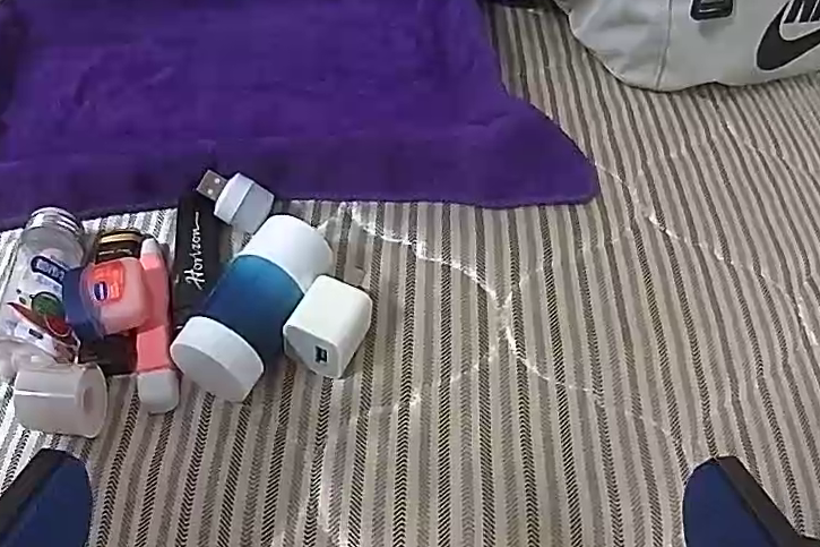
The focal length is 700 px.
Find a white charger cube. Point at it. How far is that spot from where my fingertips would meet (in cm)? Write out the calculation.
Where the fingertips would meet: at (394, 449), depth ≈ 12.9 cm
White charger cube: at (327, 325), depth ≈ 26.9 cm
Ahead = object depth - fingertip depth = 26.9 - 12.9 = 14.0 cm
Right of the fingertips ≈ -2.5 cm
Down from the fingertips ≈ -1.0 cm
Total distance = √(ahead² + right² + down²) = √(14.0² + (-2.5)² + (-1.0)²) = 14.3 cm
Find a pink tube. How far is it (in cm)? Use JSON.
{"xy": [148, 325], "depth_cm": 28.5}
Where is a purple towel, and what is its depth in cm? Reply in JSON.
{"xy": [229, 77], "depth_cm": 41.3}
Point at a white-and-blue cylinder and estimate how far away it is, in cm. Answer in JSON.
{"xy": [250, 307], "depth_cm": 26.8}
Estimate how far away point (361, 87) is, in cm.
40.2
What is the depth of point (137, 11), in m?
0.457
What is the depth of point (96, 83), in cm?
41.2
